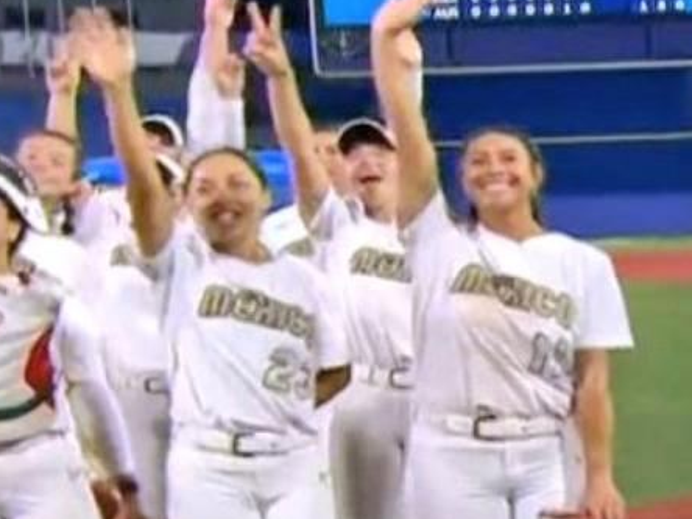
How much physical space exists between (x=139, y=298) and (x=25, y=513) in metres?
1.62

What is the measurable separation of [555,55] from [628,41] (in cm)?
150

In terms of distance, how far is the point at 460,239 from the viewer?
15.6 ft

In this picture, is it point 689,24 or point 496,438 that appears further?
point 689,24

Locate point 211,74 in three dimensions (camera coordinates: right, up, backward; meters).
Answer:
(-0.43, 0.60, -5.83)

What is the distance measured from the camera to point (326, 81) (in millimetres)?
39261

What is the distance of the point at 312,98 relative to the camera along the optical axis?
40.0 m

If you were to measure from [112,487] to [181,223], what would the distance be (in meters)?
1.22

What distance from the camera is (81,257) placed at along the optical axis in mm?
6517

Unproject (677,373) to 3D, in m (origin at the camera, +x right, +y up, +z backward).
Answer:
(2.72, -0.93, -14.34)

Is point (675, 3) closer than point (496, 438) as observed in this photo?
No

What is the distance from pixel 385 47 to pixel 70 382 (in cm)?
158

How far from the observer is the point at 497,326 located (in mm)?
4646

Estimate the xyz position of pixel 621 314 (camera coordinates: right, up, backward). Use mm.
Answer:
(758, -149, -4829)

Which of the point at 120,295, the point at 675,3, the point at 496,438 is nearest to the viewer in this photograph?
the point at 496,438

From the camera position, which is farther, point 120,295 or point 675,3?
point 675,3

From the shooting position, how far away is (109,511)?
5.69 metres

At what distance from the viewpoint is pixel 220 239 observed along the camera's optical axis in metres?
4.78

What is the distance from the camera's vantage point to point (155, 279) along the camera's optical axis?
508 centimetres

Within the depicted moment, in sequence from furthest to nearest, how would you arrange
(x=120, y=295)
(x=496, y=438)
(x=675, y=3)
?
(x=675, y=3) > (x=120, y=295) > (x=496, y=438)

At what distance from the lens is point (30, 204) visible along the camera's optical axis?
5123mm

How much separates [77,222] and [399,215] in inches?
97.0

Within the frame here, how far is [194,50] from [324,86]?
13.0ft
